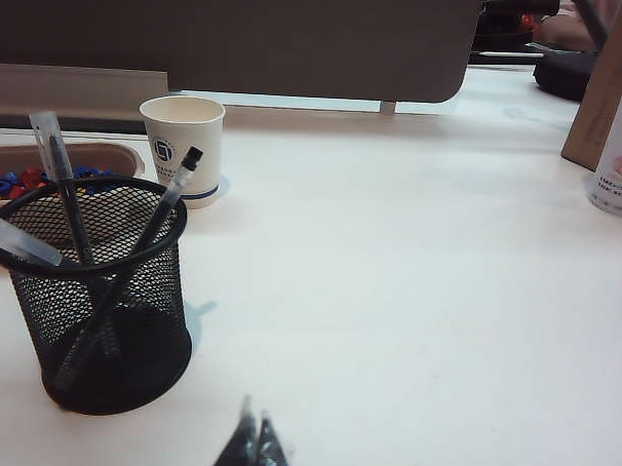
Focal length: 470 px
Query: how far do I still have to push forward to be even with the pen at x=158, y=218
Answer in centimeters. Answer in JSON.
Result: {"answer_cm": 14.6}
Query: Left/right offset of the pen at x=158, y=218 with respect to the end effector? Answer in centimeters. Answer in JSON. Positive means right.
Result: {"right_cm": -6.6}
